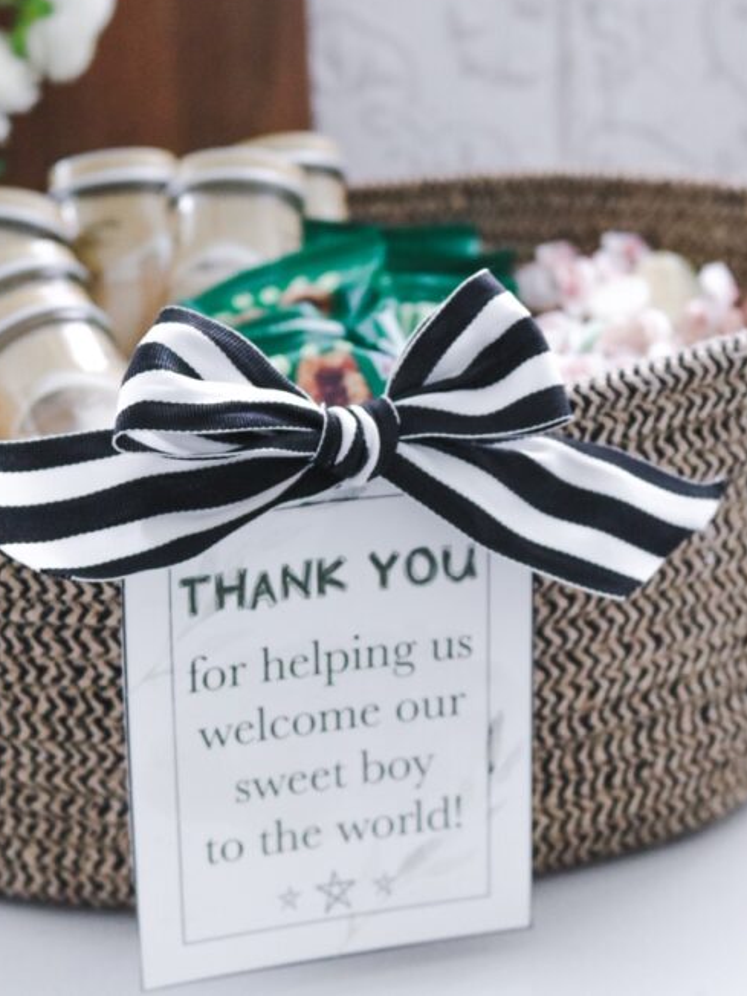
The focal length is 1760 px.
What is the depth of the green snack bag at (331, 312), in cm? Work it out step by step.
Endpoints: (207, 289), (512, 287)
Real size ≈ 11.5 cm
Apparent size = √((512 - 207)² + (289 - 287)²) = 305 px
Depth = focal length × real size / apparent size = 1760 × 11.5 / 305 = 66.4 cm
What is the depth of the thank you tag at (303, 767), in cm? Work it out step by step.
Endpoints: (338, 490), (338, 955)
Real size ≈ 13.9 cm
Apparent size = 955 - 490 = 465 px
Depth = focal length × real size / apparent size = 1760 × 13.9 / 465 = 52.6 cm
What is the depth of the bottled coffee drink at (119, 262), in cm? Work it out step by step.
Endpoints: (126, 146), (124, 352)
Real size ≈ 8.9 cm
Apparent size = √((126 - 124)² + (352 - 146)²) = 206 px
Depth = focal length × real size / apparent size = 1760 × 8.9 / 206 = 76.0 cm
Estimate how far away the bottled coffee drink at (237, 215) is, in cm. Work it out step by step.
Endpoints: (191, 153), (191, 299)
Real size ≈ 6.2 cm
Apparent size = 299 - 153 = 146 px
Depth = focal length × real size / apparent size = 1760 × 6.2 / 146 = 74.7 cm
